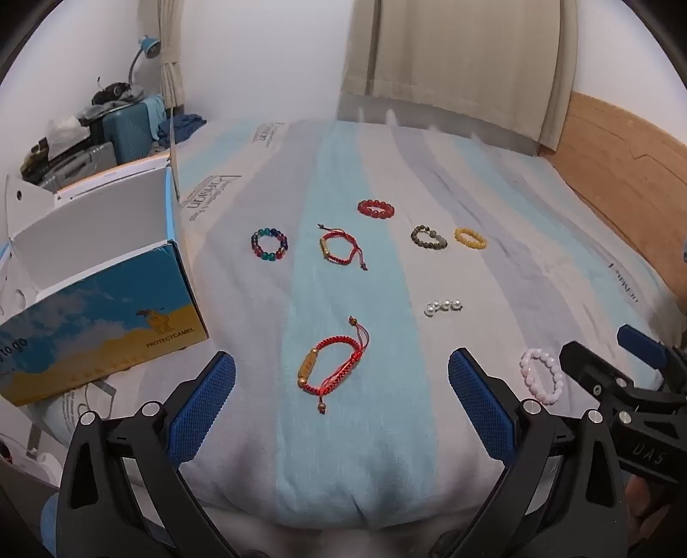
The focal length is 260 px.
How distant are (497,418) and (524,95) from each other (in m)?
1.582

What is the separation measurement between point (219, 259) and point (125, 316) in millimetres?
173

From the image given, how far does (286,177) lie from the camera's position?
58.7 cm

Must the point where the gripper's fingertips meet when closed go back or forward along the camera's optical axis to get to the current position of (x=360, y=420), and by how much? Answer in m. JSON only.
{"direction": "forward", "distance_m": 0.070}

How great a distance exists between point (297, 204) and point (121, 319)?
0.370 m

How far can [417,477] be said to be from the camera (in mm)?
163

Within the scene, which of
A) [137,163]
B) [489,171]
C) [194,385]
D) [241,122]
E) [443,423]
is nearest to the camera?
[194,385]

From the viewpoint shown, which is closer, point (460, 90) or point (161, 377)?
point (161, 377)

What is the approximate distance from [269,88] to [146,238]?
1074mm

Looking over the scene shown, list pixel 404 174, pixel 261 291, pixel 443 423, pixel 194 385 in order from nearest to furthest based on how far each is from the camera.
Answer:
pixel 194 385, pixel 443 423, pixel 261 291, pixel 404 174

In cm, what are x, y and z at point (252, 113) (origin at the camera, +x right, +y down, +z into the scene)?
(-43.9, -83.2, 105.6)

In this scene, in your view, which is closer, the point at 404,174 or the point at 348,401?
the point at 348,401

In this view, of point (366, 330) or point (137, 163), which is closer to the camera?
point (366, 330)

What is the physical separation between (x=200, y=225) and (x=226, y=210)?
0.067 metres

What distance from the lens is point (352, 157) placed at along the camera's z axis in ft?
2.485

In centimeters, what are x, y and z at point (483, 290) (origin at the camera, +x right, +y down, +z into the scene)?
(19.7, 1.2, 33.1)

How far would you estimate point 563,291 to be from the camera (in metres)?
0.349

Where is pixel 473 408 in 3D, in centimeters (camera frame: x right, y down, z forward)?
(4.9, 4.7, 8.1)

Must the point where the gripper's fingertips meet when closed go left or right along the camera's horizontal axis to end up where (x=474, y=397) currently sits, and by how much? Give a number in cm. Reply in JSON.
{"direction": "right", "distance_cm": 4.9}

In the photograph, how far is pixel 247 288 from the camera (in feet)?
0.968

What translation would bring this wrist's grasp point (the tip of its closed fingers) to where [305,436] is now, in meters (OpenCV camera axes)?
(-0.028, 0.090, 0.055)

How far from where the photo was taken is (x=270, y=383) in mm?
215

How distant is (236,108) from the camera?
40.58 inches

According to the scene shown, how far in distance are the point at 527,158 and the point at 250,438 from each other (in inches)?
63.26

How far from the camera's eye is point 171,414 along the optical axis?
61 millimetres

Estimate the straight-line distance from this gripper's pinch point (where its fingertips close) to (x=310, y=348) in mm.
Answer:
124

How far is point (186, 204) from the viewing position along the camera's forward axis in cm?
46.2
